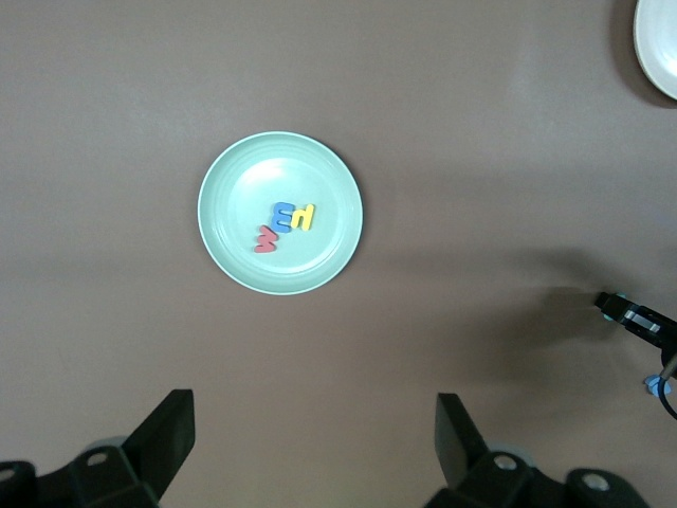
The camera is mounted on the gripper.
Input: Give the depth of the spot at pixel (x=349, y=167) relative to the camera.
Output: 508 mm
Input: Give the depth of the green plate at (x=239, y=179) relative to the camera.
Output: 504 mm
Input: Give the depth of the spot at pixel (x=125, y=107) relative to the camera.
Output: 487 mm
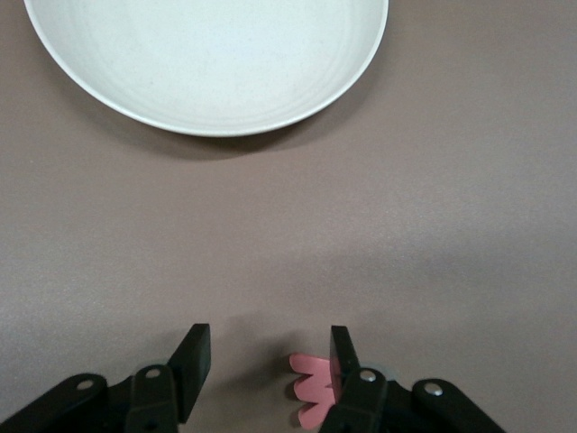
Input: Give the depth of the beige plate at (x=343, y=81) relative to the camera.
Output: 195 mm
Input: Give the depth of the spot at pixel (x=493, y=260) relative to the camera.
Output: 212 mm
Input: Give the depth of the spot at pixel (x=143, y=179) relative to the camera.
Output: 192 mm
